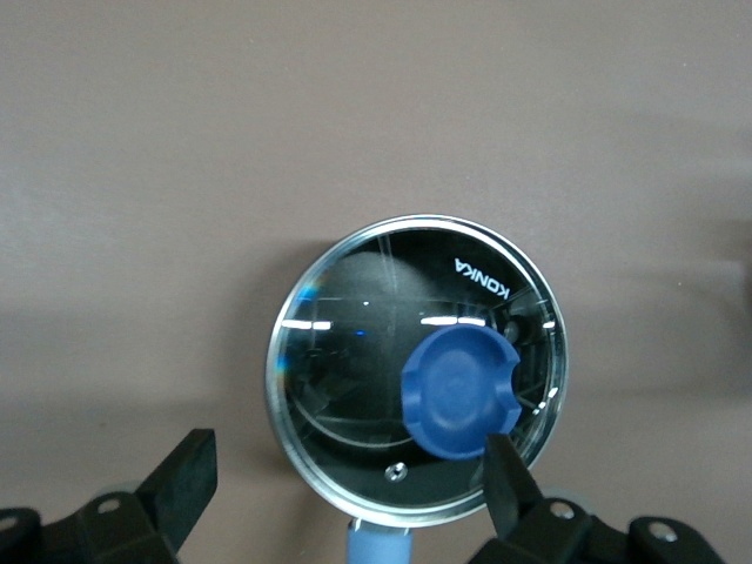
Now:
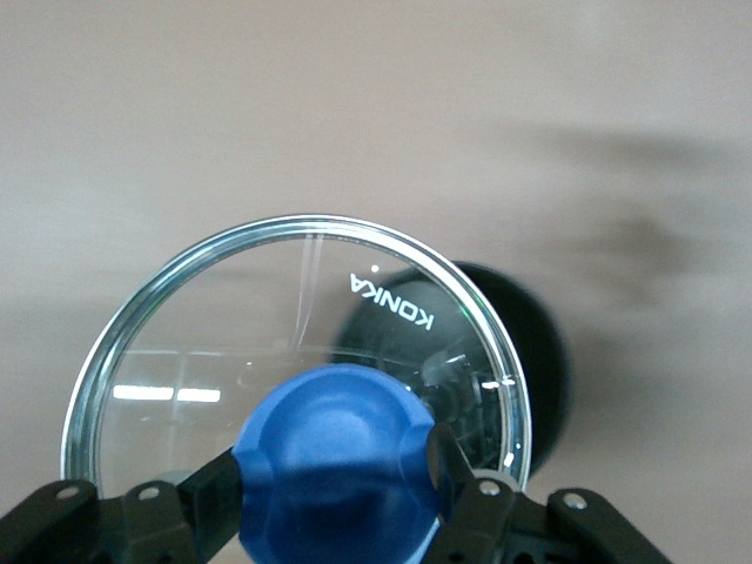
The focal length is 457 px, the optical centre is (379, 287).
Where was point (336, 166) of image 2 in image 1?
[271, 107]
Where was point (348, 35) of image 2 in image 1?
out of view
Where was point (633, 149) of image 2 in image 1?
[598, 112]
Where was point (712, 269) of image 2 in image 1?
[671, 242]
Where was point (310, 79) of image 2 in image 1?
out of view
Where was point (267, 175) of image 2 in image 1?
[181, 113]
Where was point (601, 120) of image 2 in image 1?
[565, 77]
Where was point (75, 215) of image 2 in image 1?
out of view
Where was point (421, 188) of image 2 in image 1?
[372, 140]
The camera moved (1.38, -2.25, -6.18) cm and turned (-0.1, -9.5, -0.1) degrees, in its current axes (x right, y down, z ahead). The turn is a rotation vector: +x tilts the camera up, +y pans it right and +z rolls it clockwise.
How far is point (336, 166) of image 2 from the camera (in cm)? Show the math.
Match in image 1: (271, 107)
Lens distortion: small
Without the rotation = (271, 107) rotated by (0.1, 9.5, 0.1) degrees = (349, 110)
Shift in y = 110 - 166 = -56 px
Pixels from centre = 110 - 287 = -177 px
Depth = (focal length * move down - pixels from centre * move ahead) / shift = (457 * (-2.25) - (-177) * (-6.18)) / (-56) = (-1028.25 - 1093.86) / (-56) = -2122.11 / (-56) = 37.9 cm
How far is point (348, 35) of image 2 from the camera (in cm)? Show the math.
Match in image 1: out of view, so can't triangulate
Estimated depth: about 37.5 cm
